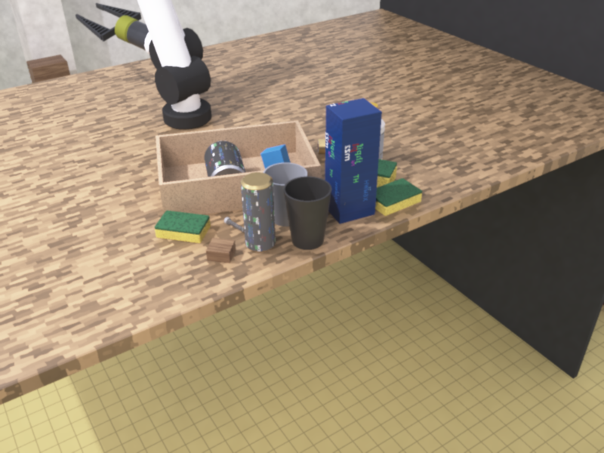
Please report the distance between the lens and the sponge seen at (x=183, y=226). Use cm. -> approximately 110 cm
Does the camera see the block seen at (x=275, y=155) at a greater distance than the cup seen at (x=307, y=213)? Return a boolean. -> true
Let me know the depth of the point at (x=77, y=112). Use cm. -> approximately 156 cm
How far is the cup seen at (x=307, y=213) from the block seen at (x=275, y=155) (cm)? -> approximately 23 cm
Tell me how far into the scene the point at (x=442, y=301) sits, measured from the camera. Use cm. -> approximately 236 cm
